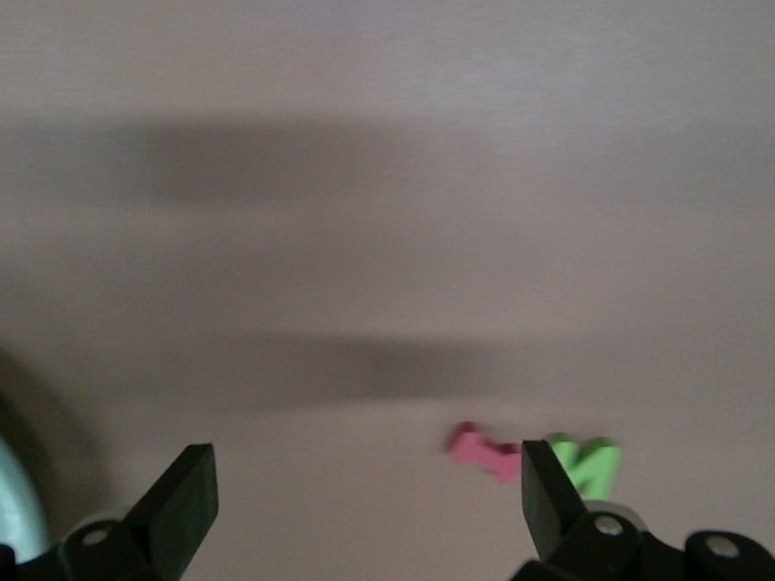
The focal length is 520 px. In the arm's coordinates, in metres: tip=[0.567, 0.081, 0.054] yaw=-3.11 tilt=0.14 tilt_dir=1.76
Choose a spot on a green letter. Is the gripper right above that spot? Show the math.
Green letter: at (583, 464)
Where the gripper would land: (373, 365)
Offset right in the image ≈ 0.093 m
Offset up in the image ≈ -0.050 m
Image right, in the arm's axes = (cos(yaw), sin(yaw)) = (cos(-3.11), sin(-3.11)) = (-1.000, -0.032)
Image up, in the arm's axes = (-sin(yaw), cos(yaw)) = (0.032, -1.000)
Move = offset right * image right + offset up * image up = 0.093 * (-1.000, -0.032) + (-0.050) * (0.032, -1.000) = (-0.095, 0.047) m
Target = tip + move = (0.567, 0.081) + (-0.095, 0.047) = (0.472, 0.128) m
Length of the move = sqrt((-0.095)^2 + 0.047^2) = 0.106 m
Lined up (within 0.02 m)? 0.106 >= 0.02, so no
